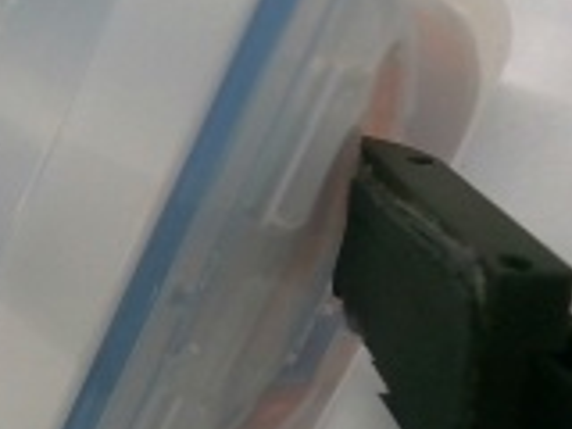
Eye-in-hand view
Question: I want to know how far the spot at (552, 126) is from the camera.
Answer: ~16.1cm

Question: Depth comparison between the spot at (459, 130) and the spot at (423, 366): which is farther?
Answer: the spot at (459, 130)

Question: depth from camera for the spot at (405, 252)
Answer: ~8.9cm

Question: At what distance from the camera does the spot at (570, 384) appear?
Answer: ~7.5cm

Question: How far apart are the spot at (405, 252) and the spot at (423, 366) in real space, point to point?
Answer: ~1.2cm

Question: I want to know how far the spot at (487, 312) is from the camera.
Answer: ~7.7cm

